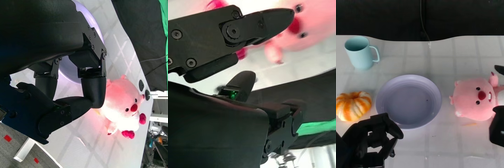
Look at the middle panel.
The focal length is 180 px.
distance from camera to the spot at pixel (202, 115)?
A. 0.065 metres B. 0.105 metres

A.

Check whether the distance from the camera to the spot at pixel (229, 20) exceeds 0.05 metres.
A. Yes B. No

A.

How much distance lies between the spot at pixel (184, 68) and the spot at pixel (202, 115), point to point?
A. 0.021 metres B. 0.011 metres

A.

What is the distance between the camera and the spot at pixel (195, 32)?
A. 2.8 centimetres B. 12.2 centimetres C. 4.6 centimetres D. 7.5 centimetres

D.

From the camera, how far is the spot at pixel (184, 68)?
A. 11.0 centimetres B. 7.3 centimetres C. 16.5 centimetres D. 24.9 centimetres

B.

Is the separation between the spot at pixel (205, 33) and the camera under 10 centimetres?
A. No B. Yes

B.

